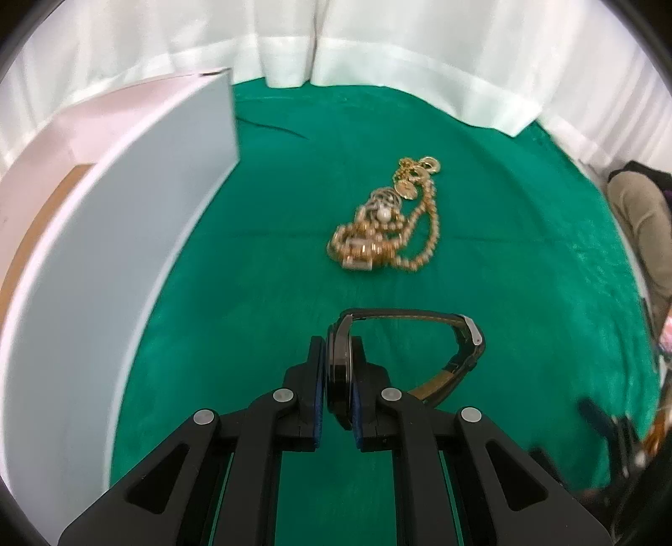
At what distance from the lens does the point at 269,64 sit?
28.5 centimetres

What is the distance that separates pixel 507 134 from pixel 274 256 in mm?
498

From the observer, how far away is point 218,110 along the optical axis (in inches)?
6.19

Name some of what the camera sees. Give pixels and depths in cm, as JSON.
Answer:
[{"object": "black wristwatch", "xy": [424, 353], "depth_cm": 15.4}, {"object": "white box", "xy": [126, 235], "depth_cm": 11.1}]

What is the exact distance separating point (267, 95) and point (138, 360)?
36.3 centimetres

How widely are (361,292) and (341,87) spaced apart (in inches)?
13.52

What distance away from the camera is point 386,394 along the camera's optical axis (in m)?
0.075

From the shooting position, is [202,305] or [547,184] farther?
[547,184]

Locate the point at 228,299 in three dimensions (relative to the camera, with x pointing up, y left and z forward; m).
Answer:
(-0.014, 0.068, 0.157)

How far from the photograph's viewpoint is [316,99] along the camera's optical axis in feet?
0.981

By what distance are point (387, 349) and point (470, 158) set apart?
0.841ft

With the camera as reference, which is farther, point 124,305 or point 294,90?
point 294,90

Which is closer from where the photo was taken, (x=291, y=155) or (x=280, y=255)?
(x=280, y=255)

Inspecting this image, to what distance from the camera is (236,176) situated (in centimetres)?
21.3

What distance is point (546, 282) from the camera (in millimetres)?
194

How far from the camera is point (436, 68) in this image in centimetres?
29.3

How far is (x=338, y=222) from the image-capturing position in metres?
0.198

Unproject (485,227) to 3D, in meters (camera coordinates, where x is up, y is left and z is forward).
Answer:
(0.049, -0.146, 0.216)
